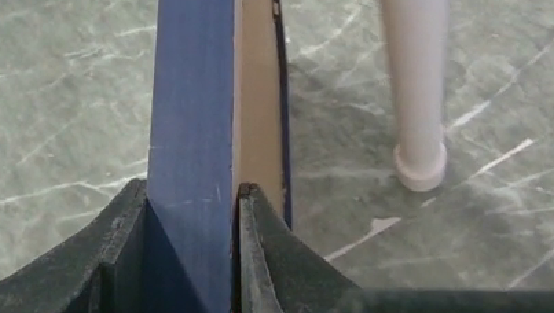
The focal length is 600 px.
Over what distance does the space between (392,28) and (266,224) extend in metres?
0.147

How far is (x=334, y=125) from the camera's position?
1.554 ft

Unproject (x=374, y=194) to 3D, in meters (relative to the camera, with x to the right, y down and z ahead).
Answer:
(0.071, 0.027, 0.453)

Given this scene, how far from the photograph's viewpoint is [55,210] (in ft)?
1.645

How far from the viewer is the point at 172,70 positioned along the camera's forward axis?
13.1cm

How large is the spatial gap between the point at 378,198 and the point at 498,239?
84 mm

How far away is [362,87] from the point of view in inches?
18.83

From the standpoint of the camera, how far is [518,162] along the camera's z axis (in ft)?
1.440

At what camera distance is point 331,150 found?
0.469 metres

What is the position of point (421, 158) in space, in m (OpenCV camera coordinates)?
(0.088, 0.001, 0.378)

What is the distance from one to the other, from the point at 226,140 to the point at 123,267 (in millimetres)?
38

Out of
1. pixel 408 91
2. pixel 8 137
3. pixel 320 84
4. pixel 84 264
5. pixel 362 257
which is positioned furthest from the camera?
pixel 8 137

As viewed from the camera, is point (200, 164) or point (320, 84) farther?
point (320, 84)

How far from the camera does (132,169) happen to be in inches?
19.60

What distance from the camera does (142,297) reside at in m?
0.117

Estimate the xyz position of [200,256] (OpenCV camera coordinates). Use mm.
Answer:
(-15, 20, 118)

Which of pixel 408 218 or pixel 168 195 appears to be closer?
pixel 168 195

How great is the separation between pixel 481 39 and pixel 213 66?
38.6 centimetres

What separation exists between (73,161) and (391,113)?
0.893 ft

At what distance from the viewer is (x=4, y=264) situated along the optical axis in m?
0.497

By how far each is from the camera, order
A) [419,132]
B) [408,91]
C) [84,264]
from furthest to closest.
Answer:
[419,132]
[408,91]
[84,264]

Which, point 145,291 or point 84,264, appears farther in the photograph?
point 145,291

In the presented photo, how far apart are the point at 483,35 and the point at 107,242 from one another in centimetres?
42.9
